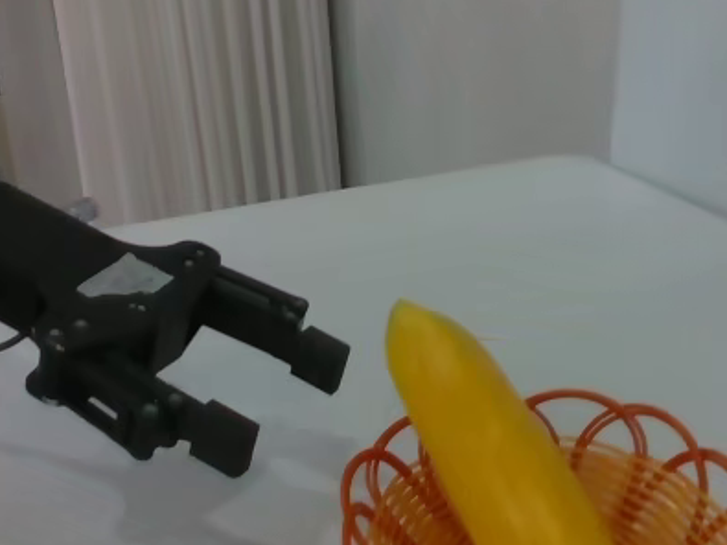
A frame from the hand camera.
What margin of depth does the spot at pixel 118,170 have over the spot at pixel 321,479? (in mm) 1084 mm
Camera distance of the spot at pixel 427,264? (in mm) 623 mm
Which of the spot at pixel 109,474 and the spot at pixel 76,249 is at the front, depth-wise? The spot at pixel 76,249
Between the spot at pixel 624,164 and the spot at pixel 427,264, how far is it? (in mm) 205 mm
